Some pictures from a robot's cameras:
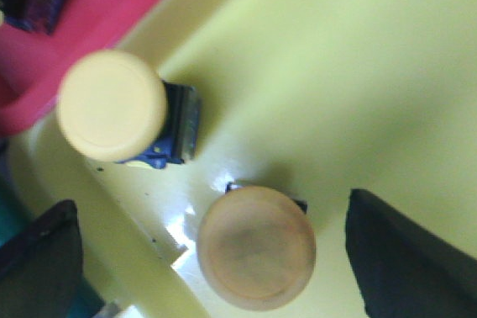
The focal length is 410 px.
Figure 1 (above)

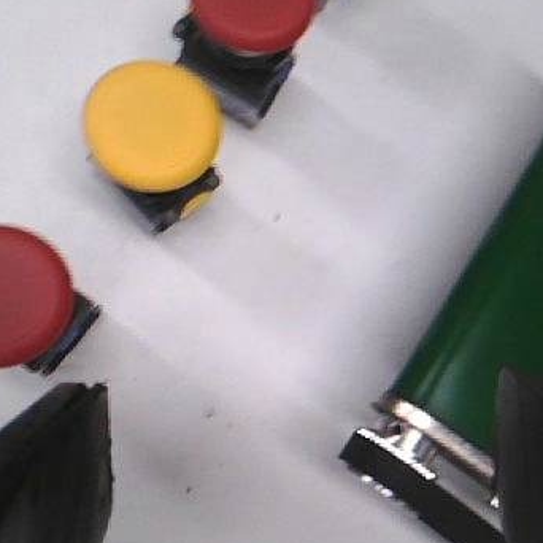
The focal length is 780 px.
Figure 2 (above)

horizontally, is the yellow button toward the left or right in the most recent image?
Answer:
left
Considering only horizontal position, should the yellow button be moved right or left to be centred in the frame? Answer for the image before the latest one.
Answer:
right
